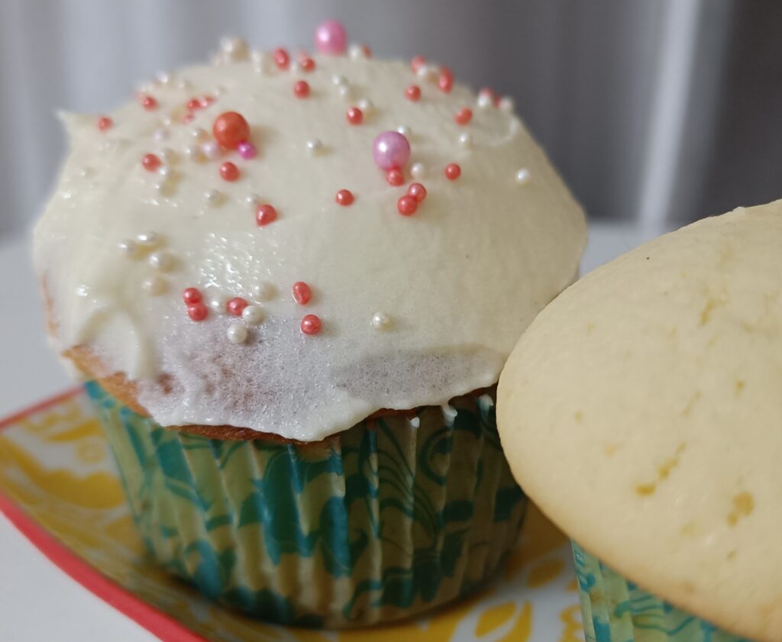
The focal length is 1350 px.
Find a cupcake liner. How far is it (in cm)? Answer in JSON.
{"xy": [324, 513], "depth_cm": 17.8}
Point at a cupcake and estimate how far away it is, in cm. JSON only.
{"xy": [306, 322], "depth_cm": 16.6}
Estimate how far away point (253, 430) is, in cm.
16.7
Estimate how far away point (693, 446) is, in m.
0.137
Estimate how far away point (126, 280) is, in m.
0.172
